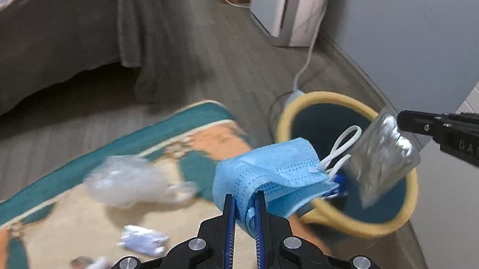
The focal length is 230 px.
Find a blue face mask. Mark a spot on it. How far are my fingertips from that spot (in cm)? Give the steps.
Where the fingertips would meet: at (245, 203), depth ~ 13.1 cm
Blue face mask: at (285, 169), depth ~ 13.2 cm
Forward = object depth - fingertip depth = 13.2 - 13.1 = 0.1 cm
Right of the fingertips ~ 2.4 cm
Down from the fingertips ~ -2.0 cm
Total distance = sqrt(forward**2 + right**2 + down**2) = sqrt(0.1**2 + 2.4**2 + (-2.0)**2) = 3.1 cm
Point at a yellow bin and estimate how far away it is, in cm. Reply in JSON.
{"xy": [317, 117], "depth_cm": 39.1}
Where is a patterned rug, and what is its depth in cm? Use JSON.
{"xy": [73, 222], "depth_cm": 23.4}
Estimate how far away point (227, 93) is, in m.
0.750
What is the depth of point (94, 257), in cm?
21.6
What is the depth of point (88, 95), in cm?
68.9
